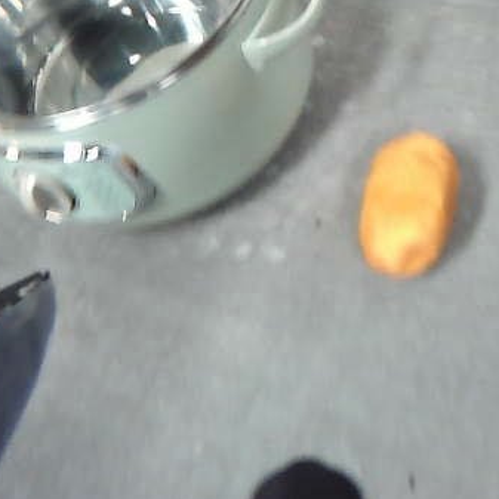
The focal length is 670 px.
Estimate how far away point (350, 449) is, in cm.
37.0
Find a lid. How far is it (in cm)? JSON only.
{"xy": [104, 36], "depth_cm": 54.1}
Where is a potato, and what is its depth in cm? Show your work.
Pixel: (410, 193)
Endpoints: (397, 275), (421, 132)
Apparent span = √((421 − 397)² + (275 − 132)²) = 145 px
Physical span ≈ 8.9 cm
Distance = focal length × physical span / apparent span = 670 × 8.9 / 145 = 41.1 cm
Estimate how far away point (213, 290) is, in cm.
44.5
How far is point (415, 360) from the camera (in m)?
0.39
